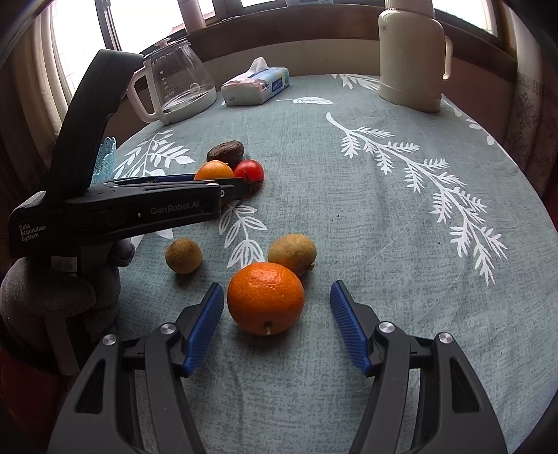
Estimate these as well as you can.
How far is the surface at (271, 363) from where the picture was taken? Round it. about 10 cm
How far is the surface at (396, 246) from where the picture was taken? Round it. about 13 cm
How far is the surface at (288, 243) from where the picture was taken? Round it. about 12 cm
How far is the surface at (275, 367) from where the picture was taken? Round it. about 10 cm
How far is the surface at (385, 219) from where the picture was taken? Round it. about 15 cm
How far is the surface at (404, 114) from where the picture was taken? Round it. about 24 cm
